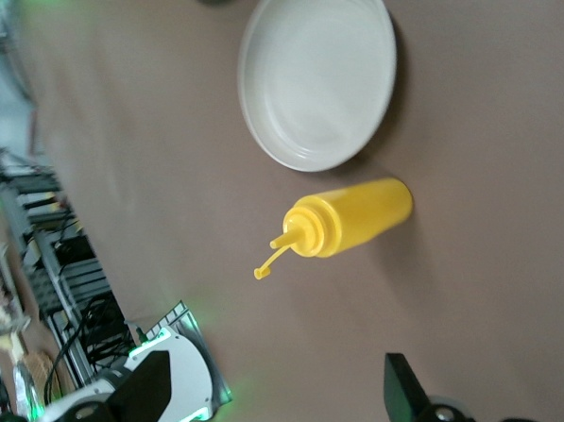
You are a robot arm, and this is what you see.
Estimate how much forward motion is left before the fingertips come level with the plate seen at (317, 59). Answer in centimeters. 25.4
if the hand moves 20 cm straight ahead, does it still fall short of the yellow squeeze bottle No.
Is the arm lined up on the yellow squeeze bottle, give or take 5 cm? No.
The plate sideways from the fingers: how far (centimeters)? Count right as positive. +2.7
In this camera frame, is the plate above or below where the gripper is pointing, i.e. should it move up or down? up
